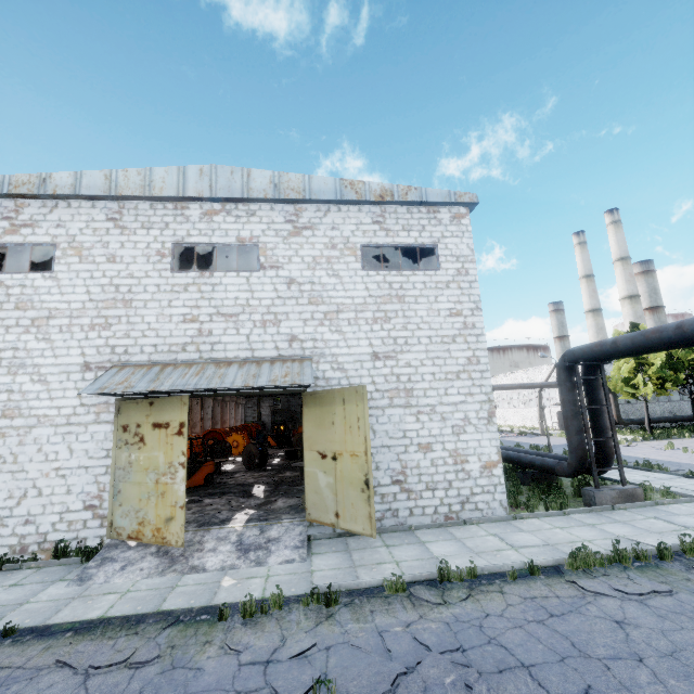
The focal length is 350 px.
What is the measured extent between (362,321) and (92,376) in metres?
8.60

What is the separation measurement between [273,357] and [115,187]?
25.4 ft

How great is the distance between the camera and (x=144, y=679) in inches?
194

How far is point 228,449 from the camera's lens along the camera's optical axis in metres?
27.0

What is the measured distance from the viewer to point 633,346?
32.4 ft

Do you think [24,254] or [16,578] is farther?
[24,254]

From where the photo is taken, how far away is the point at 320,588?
701 centimetres

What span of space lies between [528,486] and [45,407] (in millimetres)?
17071

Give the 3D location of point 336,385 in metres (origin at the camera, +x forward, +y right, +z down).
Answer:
(11.40, -0.34, 1.26)

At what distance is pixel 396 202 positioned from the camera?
1271 centimetres

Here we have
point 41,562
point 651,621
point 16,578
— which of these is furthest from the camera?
point 41,562

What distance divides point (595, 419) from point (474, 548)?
726 cm

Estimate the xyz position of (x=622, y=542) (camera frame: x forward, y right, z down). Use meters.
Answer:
(8.64, 6.87, 4.87)

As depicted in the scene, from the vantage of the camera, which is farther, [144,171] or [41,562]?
[144,171]

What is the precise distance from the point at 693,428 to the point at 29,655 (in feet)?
142

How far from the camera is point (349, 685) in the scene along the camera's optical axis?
456cm

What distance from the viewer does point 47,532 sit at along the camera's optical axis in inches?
382

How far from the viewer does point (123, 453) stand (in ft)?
33.3

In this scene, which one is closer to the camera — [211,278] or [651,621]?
[651,621]

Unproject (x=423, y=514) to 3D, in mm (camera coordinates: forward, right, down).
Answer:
(10945, 2411, 5285)

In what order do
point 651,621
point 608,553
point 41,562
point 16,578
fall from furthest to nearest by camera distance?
1. point 41,562
2. point 16,578
3. point 608,553
4. point 651,621

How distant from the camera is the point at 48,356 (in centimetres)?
1057

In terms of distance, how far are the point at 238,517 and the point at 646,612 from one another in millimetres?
10198
